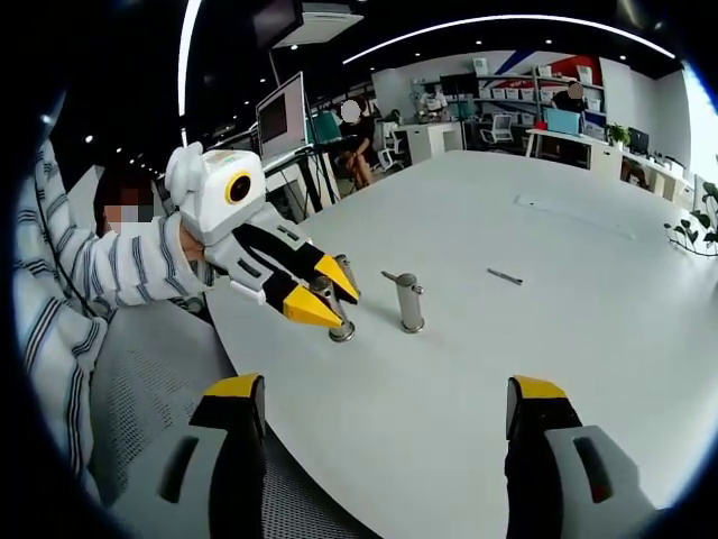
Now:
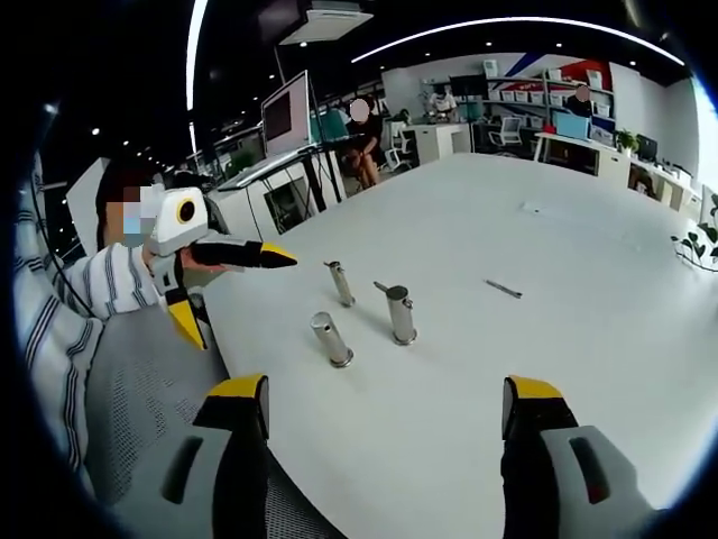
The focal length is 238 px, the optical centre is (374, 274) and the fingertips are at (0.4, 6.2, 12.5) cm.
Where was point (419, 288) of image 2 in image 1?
[425, 276]
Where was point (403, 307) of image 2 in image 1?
[412, 293]
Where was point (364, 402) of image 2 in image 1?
[374, 388]
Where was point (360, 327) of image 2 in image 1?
[368, 316]
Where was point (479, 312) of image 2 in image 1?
[483, 300]
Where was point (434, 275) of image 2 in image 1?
[438, 266]
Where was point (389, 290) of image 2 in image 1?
[398, 278]
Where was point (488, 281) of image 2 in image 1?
[489, 269]
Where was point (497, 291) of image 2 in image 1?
[498, 279]
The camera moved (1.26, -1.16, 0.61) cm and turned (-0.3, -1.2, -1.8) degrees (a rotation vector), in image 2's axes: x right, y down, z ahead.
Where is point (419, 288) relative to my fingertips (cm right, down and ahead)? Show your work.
Same point in image 1: (425, 276)
Lens distortion: too large to triangulate
Depth ≈ 30.3 cm
Right of the camera = (x - centre x) * depth / focal length = (419 - 374) * 30.3 / 238 = 5.7 cm
Down from the camera = (y - centre y) * depth / focal length = (288 - 274) * 30.3 / 238 = 1.8 cm
Offset = (right, down, depth) - fingertips = (5.7, 1.8, 30.3) - (0.4, 6.2, 12.5) = (5.3, -4.4, 17.8) cm
Between the fingers? no
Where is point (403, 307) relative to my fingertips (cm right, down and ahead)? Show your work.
Same point in image 1: (412, 293)
Lens distortion: small
Without the rotation = (412, 293) rotated by (0.3, 1.2, 1.8) degrees = (417, 293)
Disparity in x = 417 - 403 = 14 px
Pixels from centre = 417 - 374 = 43 px
Depth = (focal length * move right - pixels from centre * move ahead) / disparity = (238 * 1.26 - 43 * 0.61) / 14 = (299.88 - 26.23) / 14 = 273.65 / 14 = 19.5 cm
Right of the camera = (x - centre x) * depth / focal length = (403 - 374) * 19.5 / 238 = 2.4 cm
Down from the camera = (y - centre y) * depth / focal length = (307 - 274) * 19.5 / 238 = 2.7 cm
Offset = (right, down, depth) - fingertips = (2.4, 2.7, 19.5) - (0.4, 6.2, 12.5) = (2.0, -3.5, 7.0) cm
Between the fingers? no
